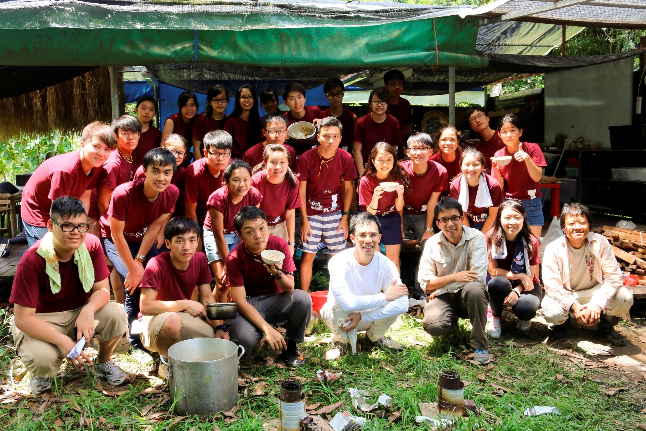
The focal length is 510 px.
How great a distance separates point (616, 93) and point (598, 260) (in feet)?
19.2

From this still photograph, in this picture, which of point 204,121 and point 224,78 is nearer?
point 204,121

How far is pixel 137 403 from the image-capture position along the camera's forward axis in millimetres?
3141

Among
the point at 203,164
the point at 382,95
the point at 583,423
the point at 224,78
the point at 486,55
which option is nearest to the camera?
the point at 583,423

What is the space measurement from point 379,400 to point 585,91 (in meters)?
8.31

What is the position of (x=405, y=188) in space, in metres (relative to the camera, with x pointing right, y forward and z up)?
(0.79, 4.90, 0.26)

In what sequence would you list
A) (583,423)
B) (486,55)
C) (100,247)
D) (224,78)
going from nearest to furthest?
1. (583,423)
2. (100,247)
3. (486,55)
4. (224,78)

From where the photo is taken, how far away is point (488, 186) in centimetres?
481

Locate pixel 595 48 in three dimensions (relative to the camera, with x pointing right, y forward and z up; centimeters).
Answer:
(632, 1183, 388)

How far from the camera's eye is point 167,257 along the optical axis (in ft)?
11.8

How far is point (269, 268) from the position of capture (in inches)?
144

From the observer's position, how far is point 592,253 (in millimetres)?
4121

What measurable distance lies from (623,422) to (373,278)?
70.7 inches

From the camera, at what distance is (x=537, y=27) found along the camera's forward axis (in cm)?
809

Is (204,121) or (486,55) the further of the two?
(486,55)

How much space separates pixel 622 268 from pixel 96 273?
5.10m

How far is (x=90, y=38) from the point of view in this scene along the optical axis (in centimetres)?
448

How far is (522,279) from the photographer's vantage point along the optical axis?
13.7 ft

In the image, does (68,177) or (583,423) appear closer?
(583,423)

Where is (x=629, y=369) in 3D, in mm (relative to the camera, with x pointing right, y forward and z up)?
(2195, 3646, -1100)

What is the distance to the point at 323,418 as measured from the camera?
296 centimetres

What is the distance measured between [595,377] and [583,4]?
14.8ft

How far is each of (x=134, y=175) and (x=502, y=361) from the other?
3.74 meters
